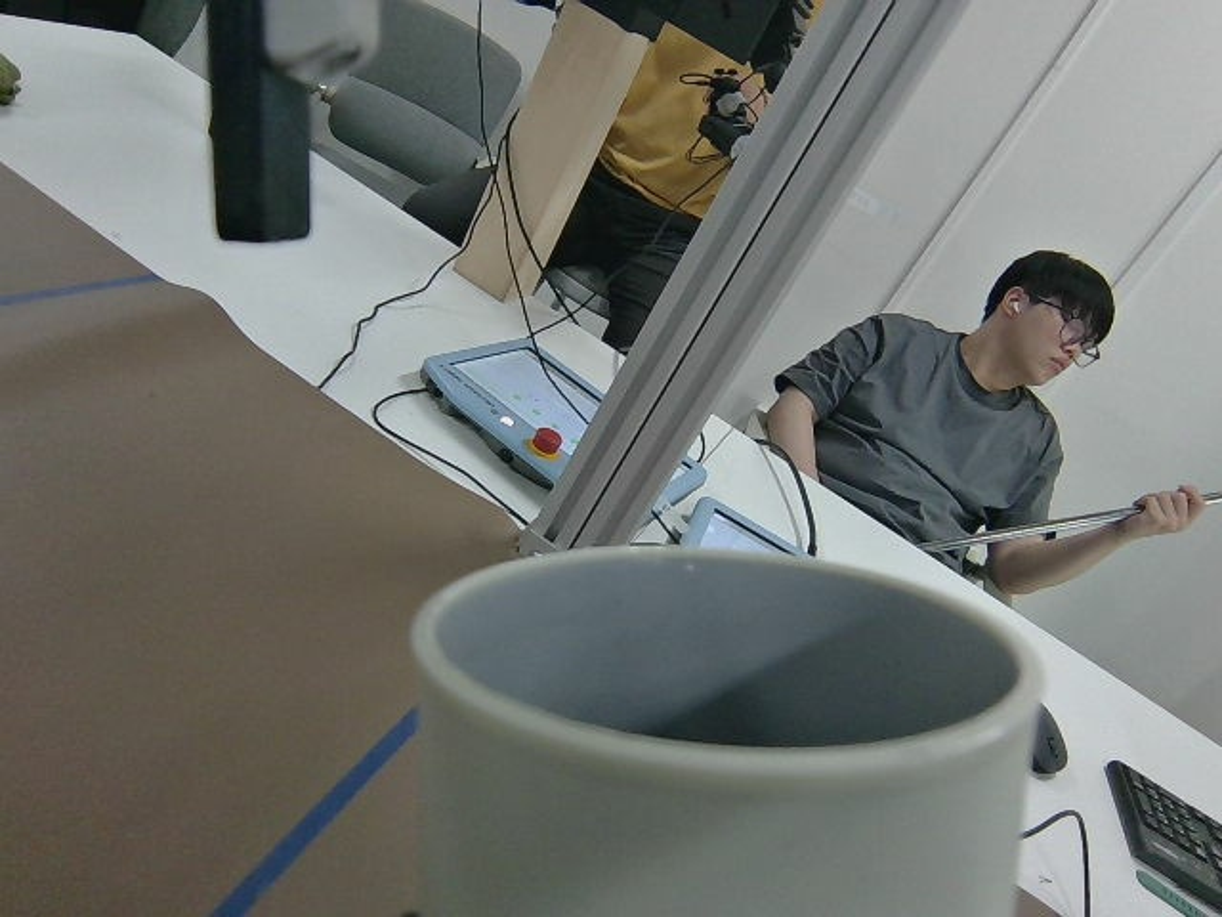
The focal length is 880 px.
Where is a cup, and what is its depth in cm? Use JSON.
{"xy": [697, 688], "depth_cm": 15.9}
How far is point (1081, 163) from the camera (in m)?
2.102
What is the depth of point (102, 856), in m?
0.341
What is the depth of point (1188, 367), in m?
2.167
